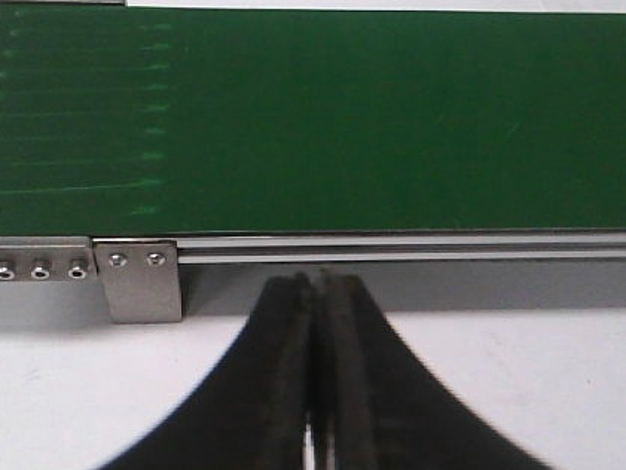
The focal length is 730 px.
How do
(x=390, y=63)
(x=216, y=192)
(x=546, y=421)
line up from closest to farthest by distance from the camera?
1. (x=216, y=192)
2. (x=546, y=421)
3. (x=390, y=63)

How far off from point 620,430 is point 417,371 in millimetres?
303

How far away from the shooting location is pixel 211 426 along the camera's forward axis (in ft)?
0.25

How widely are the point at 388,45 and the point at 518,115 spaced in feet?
0.26

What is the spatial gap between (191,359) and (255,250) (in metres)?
0.07

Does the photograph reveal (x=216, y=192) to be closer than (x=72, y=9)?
Yes

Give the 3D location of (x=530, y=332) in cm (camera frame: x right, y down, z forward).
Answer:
(10.9, 4.9, 37.7)

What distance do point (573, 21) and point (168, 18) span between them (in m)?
0.23

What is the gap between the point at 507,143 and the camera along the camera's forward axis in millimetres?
352

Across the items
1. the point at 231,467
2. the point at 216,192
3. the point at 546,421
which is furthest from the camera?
the point at 546,421

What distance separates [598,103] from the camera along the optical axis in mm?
372

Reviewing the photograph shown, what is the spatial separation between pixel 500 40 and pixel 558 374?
17.6 centimetres

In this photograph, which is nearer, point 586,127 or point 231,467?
point 231,467

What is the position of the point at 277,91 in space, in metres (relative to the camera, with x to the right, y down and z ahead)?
(-0.018, -0.072, 0.360)

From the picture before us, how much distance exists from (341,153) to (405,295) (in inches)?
3.48

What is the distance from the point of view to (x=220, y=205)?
1.045 feet

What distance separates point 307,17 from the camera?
0.39 metres

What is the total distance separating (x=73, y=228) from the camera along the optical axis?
12.05 inches

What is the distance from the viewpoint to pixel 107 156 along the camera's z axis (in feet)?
1.08

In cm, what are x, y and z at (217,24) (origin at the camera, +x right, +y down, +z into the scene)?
(-5.1, -11.3, 38.4)

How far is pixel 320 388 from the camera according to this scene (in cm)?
10.8

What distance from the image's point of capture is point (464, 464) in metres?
0.07
